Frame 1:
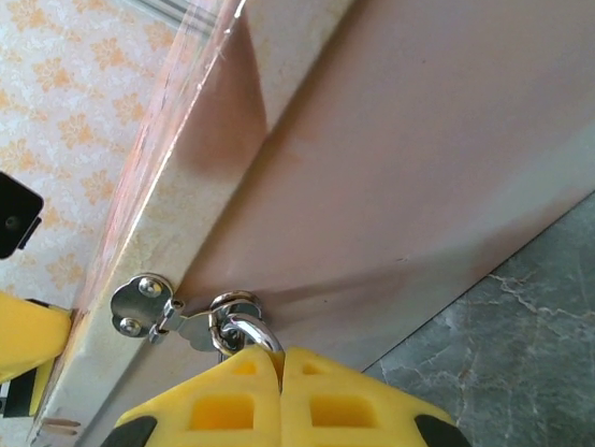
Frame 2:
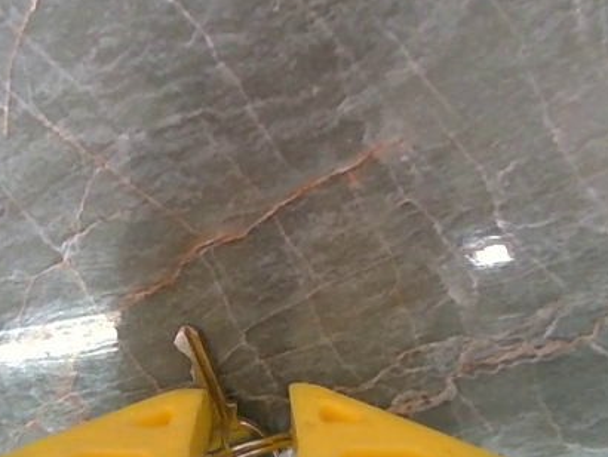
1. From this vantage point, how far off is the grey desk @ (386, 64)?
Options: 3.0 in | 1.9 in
3.0 in
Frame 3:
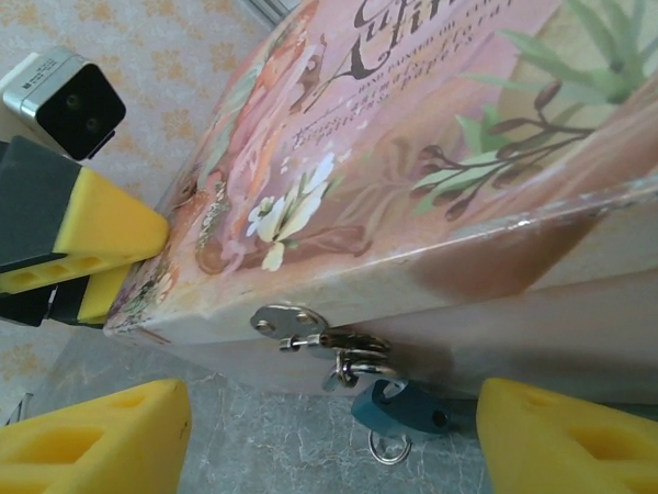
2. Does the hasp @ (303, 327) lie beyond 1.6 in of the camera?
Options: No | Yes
Yes
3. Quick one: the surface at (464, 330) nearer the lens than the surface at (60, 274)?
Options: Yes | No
Yes
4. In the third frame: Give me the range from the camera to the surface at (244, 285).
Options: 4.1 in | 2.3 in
4.1 in
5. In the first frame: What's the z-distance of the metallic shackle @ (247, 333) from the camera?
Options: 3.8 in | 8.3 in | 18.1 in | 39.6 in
3.8 in
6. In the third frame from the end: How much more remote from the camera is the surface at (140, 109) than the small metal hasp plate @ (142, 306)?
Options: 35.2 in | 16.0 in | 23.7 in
23.7 in
